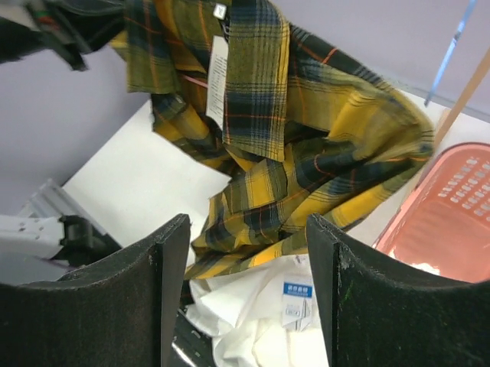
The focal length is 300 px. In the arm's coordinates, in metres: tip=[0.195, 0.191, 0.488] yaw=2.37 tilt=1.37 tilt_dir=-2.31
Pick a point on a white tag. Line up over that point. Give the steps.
White tag: at (296, 286)
Going straight down, the gripper lands at: (296, 303)
Offset right in the image ≈ 0.003 m
Offset up in the image ≈ 0.025 m
Image right, in the arm's axes = (cos(yaw), sin(yaw)) = (cos(2.37), sin(2.37)) = (-0.717, 0.697)
Image up, in the arm's axes = (-sin(yaw), cos(yaw)) = (-0.697, -0.717)
Move = offset right * image right + offset up * image up = 0.003 * (-0.717, 0.697) + 0.025 * (-0.697, -0.717) = (-0.020, -0.016) m
New position = tip + move = (0.195, 0.191) + (-0.020, -0.016) = (0.175, 0.175) m
Length of the move = sqrt((-0.020)^2 + (-0.016)^2) = 0.026 m
Lined up already (within 0.02 m)? 0.026 >= 0.02, so no
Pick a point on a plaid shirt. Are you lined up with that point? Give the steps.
Plaid shirt: at (318, 138)
Going straight down, the gripper lands at: (296, 303)
Offset right in the image ≈ 0.046 m
Offset up in the image ≈ 0.105 m
Image right, in the arm's axes = (cos(yaw), sin(yaw)) = (cos(2.37), sin(2.37)) = (-0.717, 0.697)
Image up, in the arm's axes = (-sin(yaw), cos(yaw)) = (-0.697, -0.717)
Move = offset right * image right + offset up * image up = 0.046 * (-0.717, 0.697) + 0.105 * (-0.697, -0.717) = (-0.106, -0.043) m
New position = tip + move = (0.195, 0.191) + (-0.106, -0.043) = (0.089, 0.148) m
Length of the move = sqrt((-0.106)^2 + (-0.043)^2) = 0.114 m
Lined up (within 0.02 m)? 0.114 >= 0.02, so no
